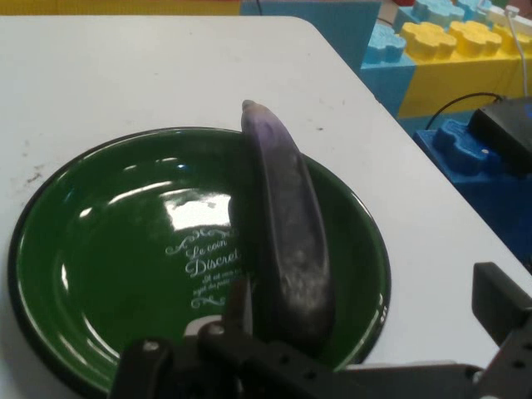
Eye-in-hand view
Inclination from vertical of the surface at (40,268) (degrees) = 36
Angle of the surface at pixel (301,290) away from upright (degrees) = 68
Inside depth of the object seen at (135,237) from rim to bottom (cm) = 3.0
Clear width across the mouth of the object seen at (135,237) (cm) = 21.0
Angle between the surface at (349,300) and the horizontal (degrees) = 49
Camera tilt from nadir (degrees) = 47
